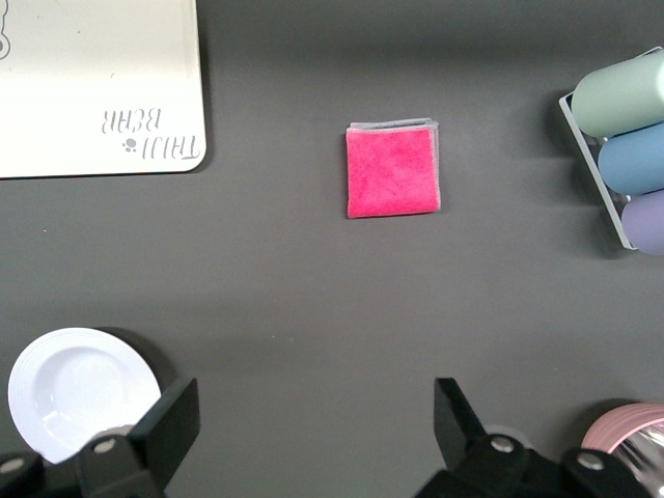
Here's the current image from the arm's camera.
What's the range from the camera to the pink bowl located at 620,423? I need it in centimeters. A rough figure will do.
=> Its depth is about 51 cm.
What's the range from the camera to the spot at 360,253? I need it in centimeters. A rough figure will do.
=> I'd estimate 55 cm.
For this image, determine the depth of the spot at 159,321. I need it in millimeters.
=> Somewhere near 581 mm.
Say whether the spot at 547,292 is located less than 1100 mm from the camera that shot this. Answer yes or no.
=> Yes.
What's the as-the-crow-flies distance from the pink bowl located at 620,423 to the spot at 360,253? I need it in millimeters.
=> ~400 mm
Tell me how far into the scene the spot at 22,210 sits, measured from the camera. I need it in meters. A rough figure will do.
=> The depth is 0.57 m.
